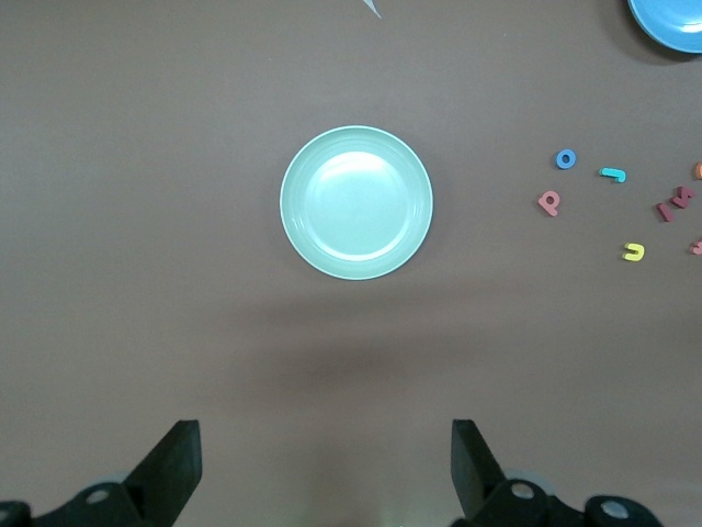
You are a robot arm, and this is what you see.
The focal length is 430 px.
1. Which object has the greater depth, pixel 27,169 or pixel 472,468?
pixel 27,169
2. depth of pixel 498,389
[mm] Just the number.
615
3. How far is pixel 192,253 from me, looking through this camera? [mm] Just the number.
584
